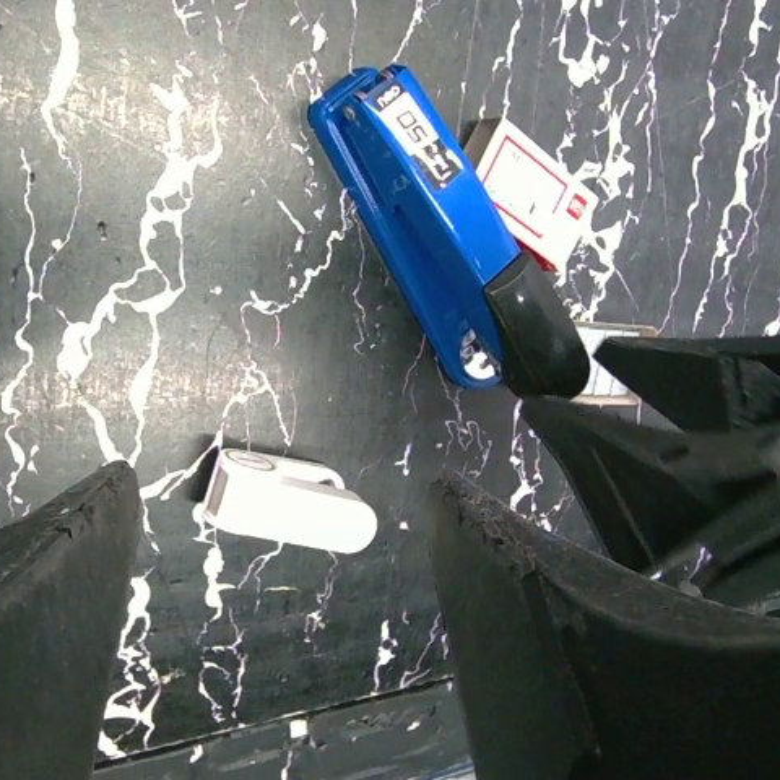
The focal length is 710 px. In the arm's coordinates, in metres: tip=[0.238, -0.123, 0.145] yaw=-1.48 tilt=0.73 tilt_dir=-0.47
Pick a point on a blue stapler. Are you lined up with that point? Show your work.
Blue stapler: at (478, 291)
Going straight down, the gripper lands at: (133, 356)
Offset right in the picture ~ 0.121 m
Offset up in the picture ~ 0.024 m
Picture right, in the arm's axes = (cos(yaw), sin(yaw)) = (cos(-1.48), sin(-1.48)) = (0.091, -0.996)
Picture up, in the arm's axes = (-sin(yaw), cos(yaw)) = (0.996, 0.091)
Move = offset right * picture right + offset up * picture up = 0.121 * (0.091, -0.996) + 0.024 * (0.996, 0.091) = (0.035, -0.118) m
Goal = tip + move = (0.238, -0.123) + (0.035, -0.118) = (0.273, -0.241) m
Length of the move = sqrt(0.035**2 + (-0.118)**2) = 0.123 m
Lined up (within 0.02 m)? 0.123 >= 0.02, so no
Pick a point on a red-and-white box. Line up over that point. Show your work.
Red-and-white box: at (545, 202)
Going straight down, the gripper lands at: (133, 356)
Offset right in the picture ~ 0.179 m
Offset up in the picture ~ 0.057 m
Picture right, in the arm's axes = (cos(yaw), sin(yaw)) = (cos(-1.48), sin(-1.48)) = (0.091, -0.996)
Picture up, in the arm's axes = (-sin(yaw), cos(yaw)) = (0.996, 0.091)
Move = offset right * picture right + offset up * picture up = 0.179 * (0.091, -0.996) + 0.057 * (0.996, 0.091) = (0.073, -0.173) m
Goal = tip + move = (0.238, -0.123) + (0.073, -0.173) = (0.311, -0.296) m
Length of the move = sqrt(0.073**2 + (-0.173)**2) = 0.188 m
Lined up already (within 0.02 m)? 0.188 >= 0.02, so no
